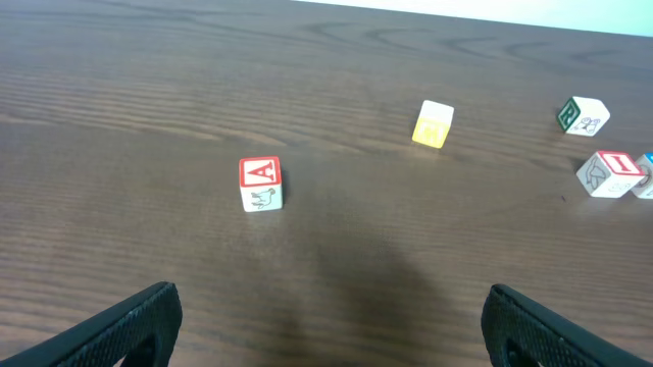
Q: Tell me if the white turtle block at (584, 115) is further right than the fingers.
A: Yes
Q: Forward gap along the gripper's axis between gripper tips and the white turtle block at (584, 115)?
A: 266 mm forward.
